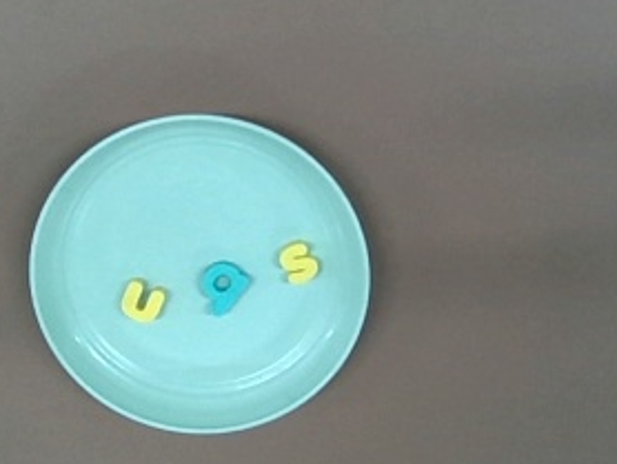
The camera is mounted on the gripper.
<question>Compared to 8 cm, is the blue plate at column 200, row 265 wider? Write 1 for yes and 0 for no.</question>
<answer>1</answer>
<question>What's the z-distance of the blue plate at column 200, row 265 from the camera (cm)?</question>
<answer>Roughly 52.3 cm.</answer>
